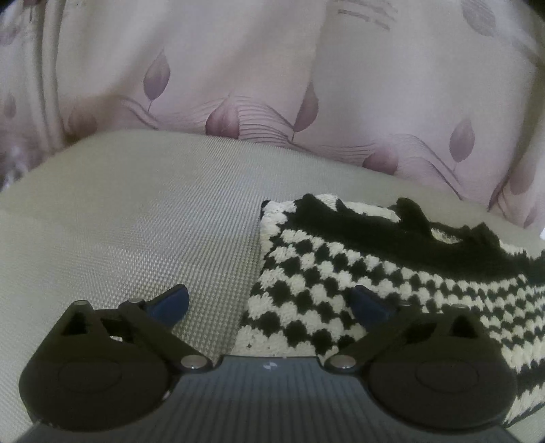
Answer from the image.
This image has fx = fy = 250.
depth of the curtain at (238,68): 313 mm
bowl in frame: 0
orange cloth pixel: no orange cloth in this image
